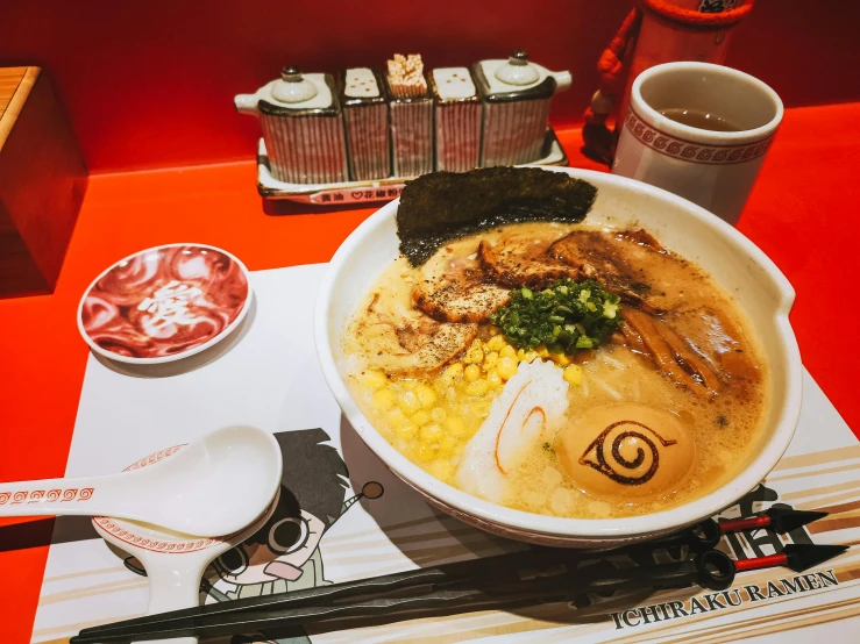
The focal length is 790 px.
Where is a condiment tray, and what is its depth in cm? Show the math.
Pixel: (362, 186)
Opposite edges: (260, 193), (567, 158)
Size in the image = sqrt((567 - 260)**2 + (193 - 158)**2) = 309 px
Physical size ~ 19.2 cm
Distance from the camera = focal length * physical size / size in the image = 790 * 19.2 / 309 = 49.1 cm
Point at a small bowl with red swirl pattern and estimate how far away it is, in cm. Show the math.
Pixel: (164, 303)
Opposite edges: (78, 328), (249, 280)
Size in the image = sqrt((249 - 78)**2 + (328 - 280)**2) = 178 px
Physical size ~ 9.6 cm
Distance from the camera = focal length * physical size / size in the image = 790 * 9.6 / 178 = 42.6 cm
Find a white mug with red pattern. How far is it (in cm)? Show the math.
Pixel: (696, 147)
Opposite edges: (624, 124), (772, 142)
Size in the image = sqrt((772 - 624)**2 + (142 - 124)**2) = 149 px
Physical size ~ 7.7 cm
Distance from the camera = focal length * physical size / size in the image = 790 * 7.7 / 149 = 40.8 cm
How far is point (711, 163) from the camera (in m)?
0.393
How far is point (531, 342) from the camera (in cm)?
36.0
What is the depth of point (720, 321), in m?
0.373
